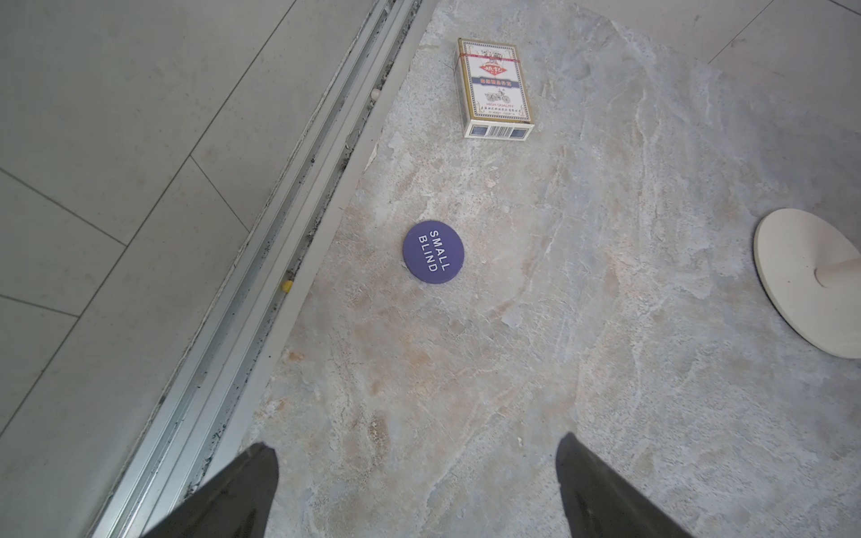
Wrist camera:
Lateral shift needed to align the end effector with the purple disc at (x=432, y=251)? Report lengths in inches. Right: 0.4 in.
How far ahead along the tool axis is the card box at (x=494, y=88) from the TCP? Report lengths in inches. About 9.7 in.
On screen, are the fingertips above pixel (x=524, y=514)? Yes.
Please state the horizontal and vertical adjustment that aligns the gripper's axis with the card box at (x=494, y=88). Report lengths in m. Right: 0.068 m; up: 0.111 m.
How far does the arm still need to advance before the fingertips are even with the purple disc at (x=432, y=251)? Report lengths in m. About 0.148 m.
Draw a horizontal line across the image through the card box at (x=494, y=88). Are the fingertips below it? Yes.
